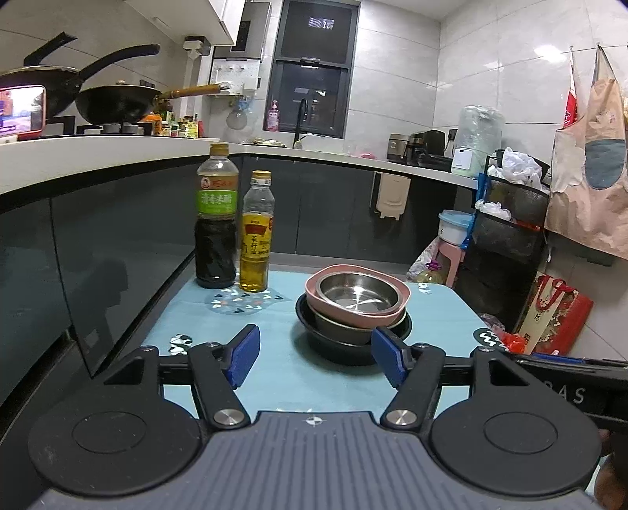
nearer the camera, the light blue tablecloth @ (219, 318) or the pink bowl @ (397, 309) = pink bowl
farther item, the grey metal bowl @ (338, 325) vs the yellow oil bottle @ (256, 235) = yellow oil bottle
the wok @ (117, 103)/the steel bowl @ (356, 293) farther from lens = wok
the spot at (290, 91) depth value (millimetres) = 2076
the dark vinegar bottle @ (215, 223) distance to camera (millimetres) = 482
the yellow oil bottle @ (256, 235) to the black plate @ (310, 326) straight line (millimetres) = 202
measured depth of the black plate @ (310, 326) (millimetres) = 368
